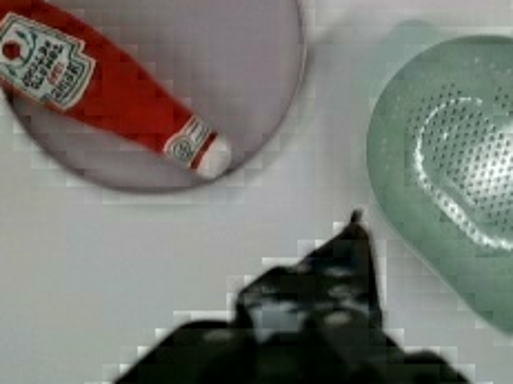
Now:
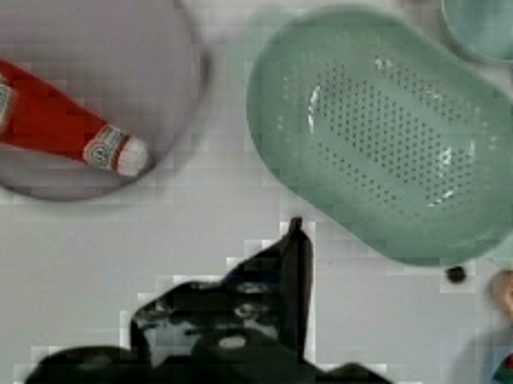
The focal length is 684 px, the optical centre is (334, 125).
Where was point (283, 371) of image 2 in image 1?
on the gripper
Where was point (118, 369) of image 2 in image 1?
on the gripper
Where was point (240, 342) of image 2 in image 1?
on the gripper
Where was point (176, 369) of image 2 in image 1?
on the gripper
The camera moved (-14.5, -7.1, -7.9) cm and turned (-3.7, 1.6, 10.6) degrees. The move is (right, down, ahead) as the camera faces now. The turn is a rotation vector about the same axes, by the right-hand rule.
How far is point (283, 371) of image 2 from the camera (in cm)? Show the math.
In image 1: it moves with the camera, so can't triangulate
Depth: about 9.5 cm
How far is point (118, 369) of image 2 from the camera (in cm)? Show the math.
In image 1: it moves with the camera, so can't triangulate
Depth: about 9.5 cm
